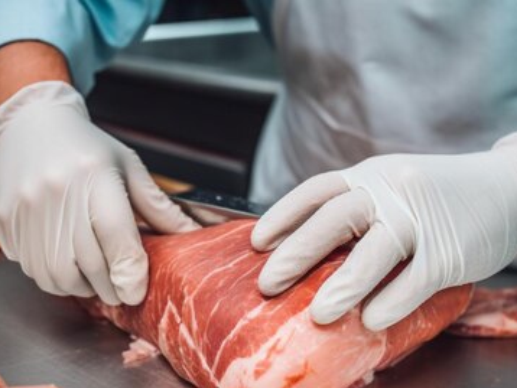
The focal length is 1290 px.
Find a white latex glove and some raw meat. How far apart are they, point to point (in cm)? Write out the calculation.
White latex glove: pixel (431, 222), depth ≈ 78.6 cm
Raw meat: pixel (262, 328), depth ≈ 77.4 cm
Difference across the image ≈ 12.1 cm
Depth difference = 78.6 - 77.4 = 1.2 cm
Straight-line distance = √(difference across the image² + depth difference²) = √(12.1² + 1.2²) = 12.2 cm
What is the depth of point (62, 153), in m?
0.85
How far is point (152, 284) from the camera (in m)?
0.85
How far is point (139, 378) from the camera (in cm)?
82.3
